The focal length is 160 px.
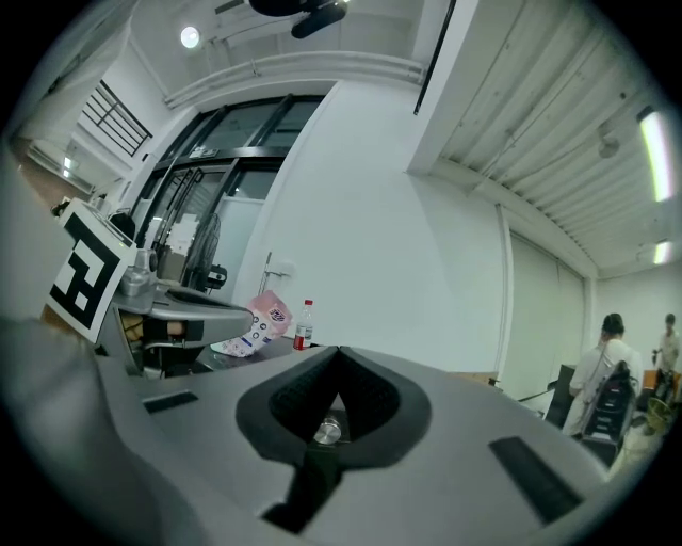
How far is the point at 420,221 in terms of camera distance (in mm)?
1198

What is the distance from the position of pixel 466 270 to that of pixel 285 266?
4.685ft

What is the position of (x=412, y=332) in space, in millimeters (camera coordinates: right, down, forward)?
(500, 433, 1040)

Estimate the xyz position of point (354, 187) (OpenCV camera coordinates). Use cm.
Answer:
(10.4, -69.7, 125.2)

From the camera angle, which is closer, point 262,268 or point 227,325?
point 227,325

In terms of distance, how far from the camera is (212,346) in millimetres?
396

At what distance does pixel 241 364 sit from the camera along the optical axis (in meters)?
0.381

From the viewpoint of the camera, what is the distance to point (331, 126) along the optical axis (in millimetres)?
1417

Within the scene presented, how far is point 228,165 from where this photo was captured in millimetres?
1680

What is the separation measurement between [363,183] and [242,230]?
4.333ft

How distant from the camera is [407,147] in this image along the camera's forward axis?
1307 millimetres

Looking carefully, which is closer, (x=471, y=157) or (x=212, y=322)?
(x=212, y=322)

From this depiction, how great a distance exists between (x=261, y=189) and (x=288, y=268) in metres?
1.277

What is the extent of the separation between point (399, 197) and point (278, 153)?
1531 mm

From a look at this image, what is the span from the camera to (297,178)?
4.173 feet

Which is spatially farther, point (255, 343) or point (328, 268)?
point (328, 268)

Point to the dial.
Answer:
(326,431)

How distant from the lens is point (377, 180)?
4.161 ft
